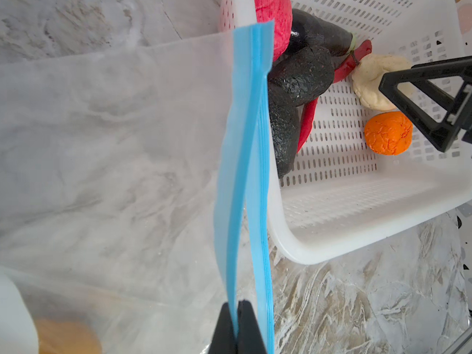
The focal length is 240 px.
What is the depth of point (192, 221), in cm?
23.8
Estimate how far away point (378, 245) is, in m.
0.382
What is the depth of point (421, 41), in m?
0.344
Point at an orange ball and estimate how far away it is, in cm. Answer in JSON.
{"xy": [388, 127], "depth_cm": 33.6}
